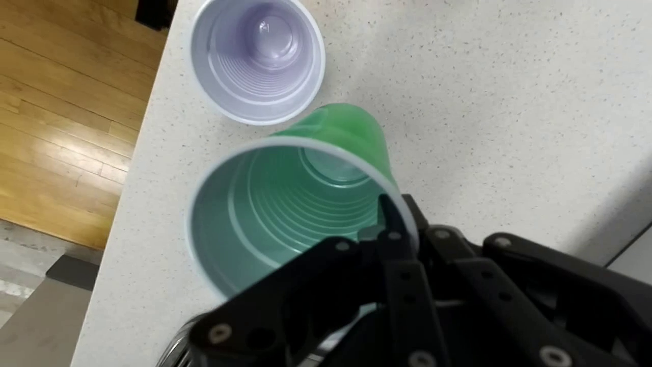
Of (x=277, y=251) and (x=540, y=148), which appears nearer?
(x=277, y=251)

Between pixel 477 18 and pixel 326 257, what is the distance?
34.2 cm

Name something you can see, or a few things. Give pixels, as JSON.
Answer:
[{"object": "green cup", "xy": [356, 128]}]

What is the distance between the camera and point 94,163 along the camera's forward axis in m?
1.28

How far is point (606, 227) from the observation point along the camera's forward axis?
1.596 ft

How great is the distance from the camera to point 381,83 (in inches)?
15.32

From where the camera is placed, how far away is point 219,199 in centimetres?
17.5

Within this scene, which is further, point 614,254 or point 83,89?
point 83,89

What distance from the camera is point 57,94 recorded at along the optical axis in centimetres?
116.8

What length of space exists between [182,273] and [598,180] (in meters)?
0.54

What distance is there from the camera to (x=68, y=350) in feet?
3.88

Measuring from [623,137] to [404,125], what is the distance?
0.25 metres

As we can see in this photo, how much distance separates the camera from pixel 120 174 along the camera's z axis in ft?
4.28

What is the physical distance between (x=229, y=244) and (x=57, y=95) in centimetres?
131.0

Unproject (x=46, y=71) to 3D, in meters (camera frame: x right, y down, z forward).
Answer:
(-0.858, -0.340, 1.137)

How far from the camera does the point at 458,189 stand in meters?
0.45

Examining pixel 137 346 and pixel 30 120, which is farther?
pixel 30 120

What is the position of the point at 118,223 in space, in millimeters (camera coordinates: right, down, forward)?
(-256, 49, 456)
